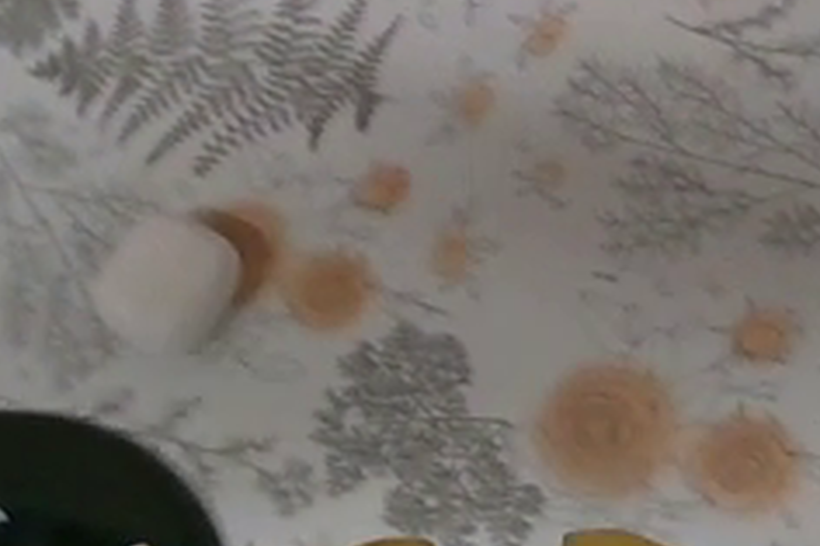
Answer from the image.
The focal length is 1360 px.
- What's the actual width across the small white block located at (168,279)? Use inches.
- 1.8 inches
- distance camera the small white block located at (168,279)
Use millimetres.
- 448 millimetres
